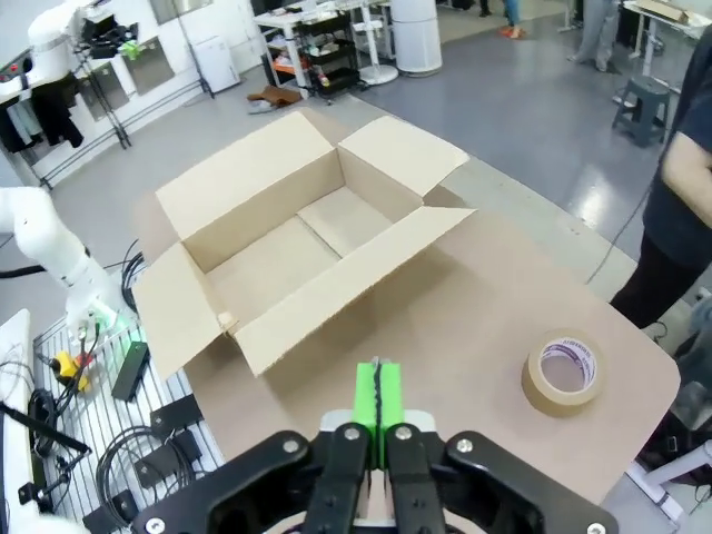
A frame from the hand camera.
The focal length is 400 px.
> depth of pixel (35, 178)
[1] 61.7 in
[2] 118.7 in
[2]
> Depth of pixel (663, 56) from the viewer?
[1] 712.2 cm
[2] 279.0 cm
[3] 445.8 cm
[2]
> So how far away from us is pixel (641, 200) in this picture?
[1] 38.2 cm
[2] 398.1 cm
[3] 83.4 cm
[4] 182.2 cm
[4]
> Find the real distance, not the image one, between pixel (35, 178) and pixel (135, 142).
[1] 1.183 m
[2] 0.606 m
[1]
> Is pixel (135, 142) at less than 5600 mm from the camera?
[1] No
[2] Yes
[2]
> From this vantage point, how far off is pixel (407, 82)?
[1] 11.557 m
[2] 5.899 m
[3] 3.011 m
[3]
